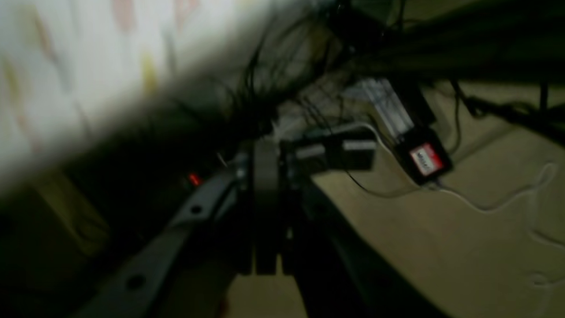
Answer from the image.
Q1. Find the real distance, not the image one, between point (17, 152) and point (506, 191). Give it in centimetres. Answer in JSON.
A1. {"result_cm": 77.2}

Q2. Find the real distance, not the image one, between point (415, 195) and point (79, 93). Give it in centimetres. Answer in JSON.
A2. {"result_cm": 63.2}

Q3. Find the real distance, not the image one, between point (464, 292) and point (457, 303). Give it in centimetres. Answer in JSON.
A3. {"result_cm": 2.8}

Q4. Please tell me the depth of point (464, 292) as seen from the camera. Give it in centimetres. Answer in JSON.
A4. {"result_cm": 69.6}

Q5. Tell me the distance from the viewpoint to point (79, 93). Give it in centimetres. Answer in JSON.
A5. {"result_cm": 14.5}

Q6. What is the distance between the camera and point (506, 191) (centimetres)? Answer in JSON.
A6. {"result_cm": 65.2}

